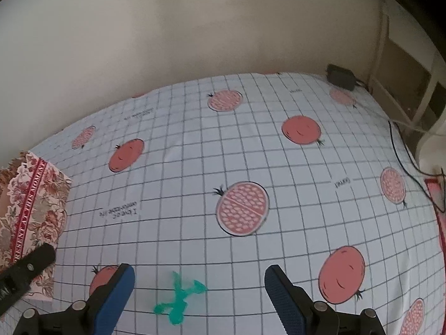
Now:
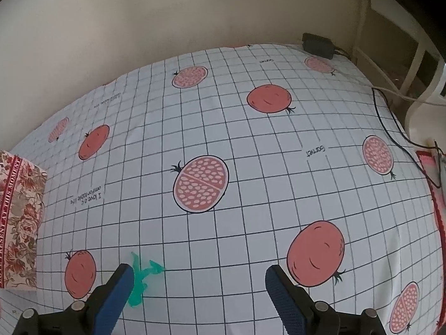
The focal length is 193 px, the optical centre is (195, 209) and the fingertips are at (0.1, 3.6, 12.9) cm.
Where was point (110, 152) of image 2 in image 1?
[146, 168]
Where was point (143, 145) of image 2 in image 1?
[183, 165]
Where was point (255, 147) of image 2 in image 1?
[291, 176]
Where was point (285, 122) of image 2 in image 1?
[316, 154]
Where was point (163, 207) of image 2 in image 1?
[206, 228]
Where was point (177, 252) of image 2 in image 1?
[219, 273]
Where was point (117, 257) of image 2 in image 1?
[154, 275]
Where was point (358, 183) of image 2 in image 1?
[376, 212]
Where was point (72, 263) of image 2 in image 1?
[100, 278]
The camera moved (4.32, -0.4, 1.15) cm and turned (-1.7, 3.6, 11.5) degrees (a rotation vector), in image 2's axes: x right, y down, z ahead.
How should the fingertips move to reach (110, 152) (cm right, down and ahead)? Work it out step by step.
In image 1: (146, 168)
Lens distortion: too large to triangulate
Estimated depth ≈ 28.8 cm
Right of the camera ≈ -14.1 cm
Down from the camera ≈ -9.4 cm
Offset = (right, down, depth) - fingertips = (-14.1, -9.4, 28.8) - (0.1, 3.6, 12.9) = (-14.2, -13.0, 15.9) cm
Would closing now pinch that exact spot? no
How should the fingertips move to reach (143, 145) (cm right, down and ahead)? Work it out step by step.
In image 1: (183, 165)
Lens distortion: too large to triangulate
Estimated depth ≈ 27.2 cm
Right of the camera ≈ -7.8 cm
Down from the camera ≈ -9.6 cm
Offset = (right, down, depth) - fingertips = (-7.8, -9.6, 27.2) - (0.1, 3.6, 12.9) = (-7.9, -13.2, 14.3) cm
Would closing now pinch that exact spot? no
